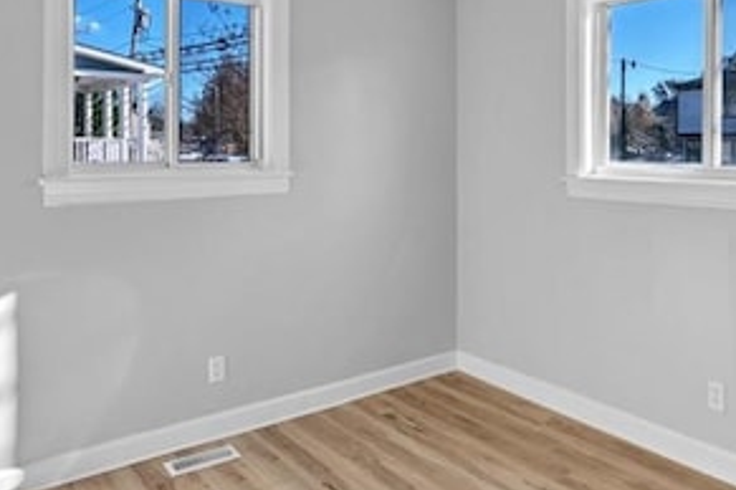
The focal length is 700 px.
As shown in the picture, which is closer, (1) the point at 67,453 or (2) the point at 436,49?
(1) the point at 67,453

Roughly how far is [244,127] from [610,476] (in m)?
2.34

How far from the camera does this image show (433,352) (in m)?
4.28

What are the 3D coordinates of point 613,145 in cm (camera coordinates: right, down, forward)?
(126, -52, 344)

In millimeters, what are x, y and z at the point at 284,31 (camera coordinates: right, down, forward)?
(-414, -1098, 3456)

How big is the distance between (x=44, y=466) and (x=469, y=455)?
5.81 feet

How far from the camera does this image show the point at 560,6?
3.42 meters

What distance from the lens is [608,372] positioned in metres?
3.43

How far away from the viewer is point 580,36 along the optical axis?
10.9 feet

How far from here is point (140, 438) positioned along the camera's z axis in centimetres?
333

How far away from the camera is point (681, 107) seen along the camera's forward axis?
10.1 ft

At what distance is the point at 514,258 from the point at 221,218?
1.61m

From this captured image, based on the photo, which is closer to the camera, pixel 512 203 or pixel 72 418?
pixel 72 418

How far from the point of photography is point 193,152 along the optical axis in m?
3.42

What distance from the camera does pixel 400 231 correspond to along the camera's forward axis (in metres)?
4.07

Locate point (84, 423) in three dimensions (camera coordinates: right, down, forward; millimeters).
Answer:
(-1174, 717, 3185)

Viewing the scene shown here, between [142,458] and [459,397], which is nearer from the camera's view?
[142,458]

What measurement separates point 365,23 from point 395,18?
0.22m

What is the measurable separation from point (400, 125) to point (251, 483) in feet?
6.57

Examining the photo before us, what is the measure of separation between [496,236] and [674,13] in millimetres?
1560

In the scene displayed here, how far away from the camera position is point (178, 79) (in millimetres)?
3289
